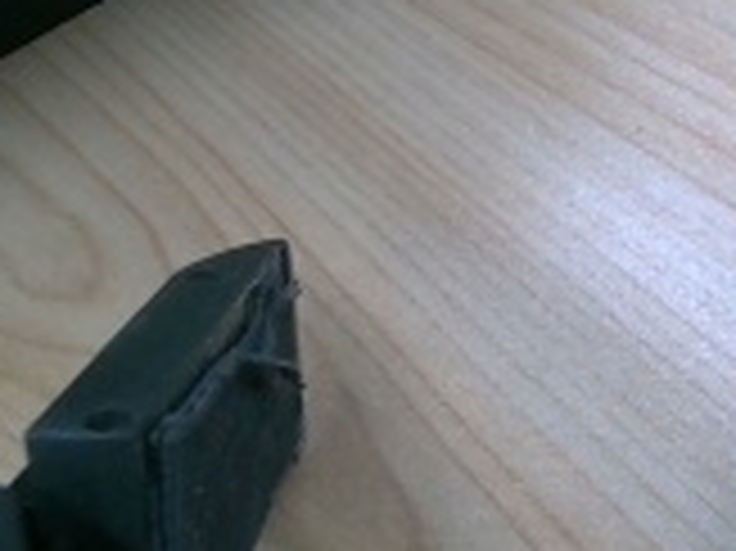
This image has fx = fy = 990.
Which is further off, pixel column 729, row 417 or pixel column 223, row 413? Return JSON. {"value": "pixel column 729, row 417"}
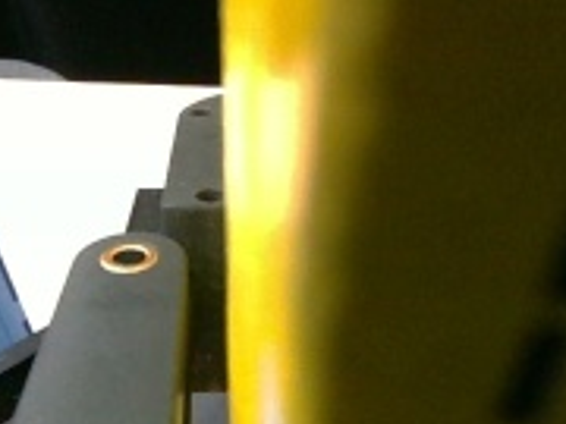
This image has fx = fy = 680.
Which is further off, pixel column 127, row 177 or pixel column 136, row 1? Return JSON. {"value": "pixel column 136, row 1"}
